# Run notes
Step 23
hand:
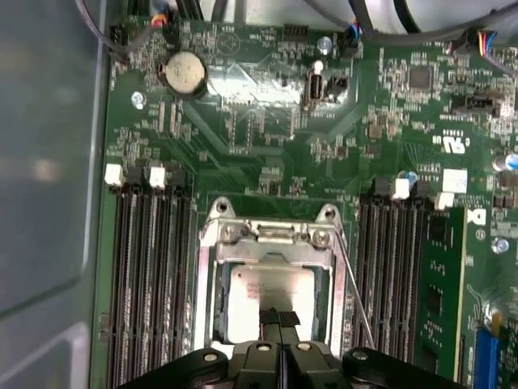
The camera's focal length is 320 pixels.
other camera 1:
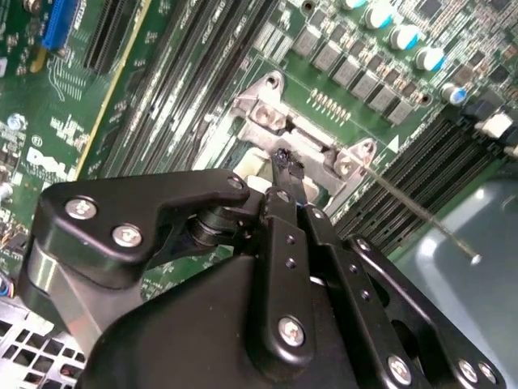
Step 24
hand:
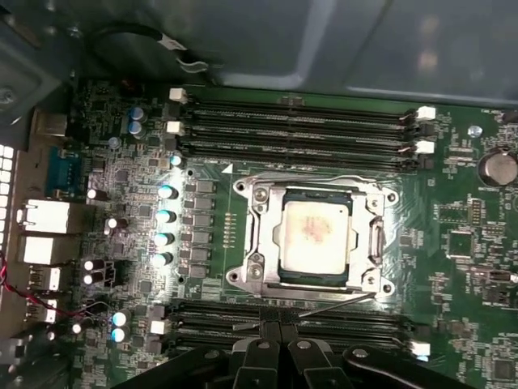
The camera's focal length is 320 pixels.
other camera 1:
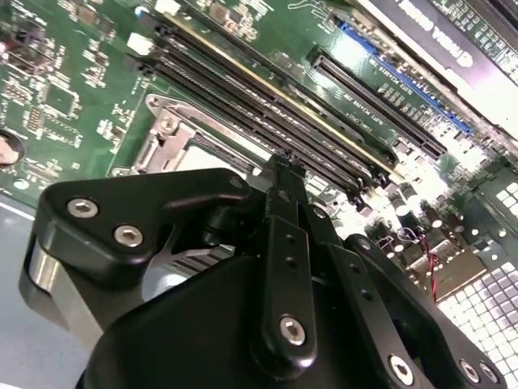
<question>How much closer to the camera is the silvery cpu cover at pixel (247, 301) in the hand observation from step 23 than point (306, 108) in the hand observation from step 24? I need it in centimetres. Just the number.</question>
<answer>4.1</answer>
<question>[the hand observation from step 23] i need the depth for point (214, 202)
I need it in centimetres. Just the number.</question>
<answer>16.5</answer>
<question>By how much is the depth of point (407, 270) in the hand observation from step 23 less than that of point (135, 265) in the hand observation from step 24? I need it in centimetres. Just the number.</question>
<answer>3.3</answer>
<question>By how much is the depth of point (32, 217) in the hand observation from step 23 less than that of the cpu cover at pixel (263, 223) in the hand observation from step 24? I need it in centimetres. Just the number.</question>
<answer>7.5</answer>
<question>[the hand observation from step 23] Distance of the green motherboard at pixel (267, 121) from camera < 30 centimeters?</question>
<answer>Yes</answer>
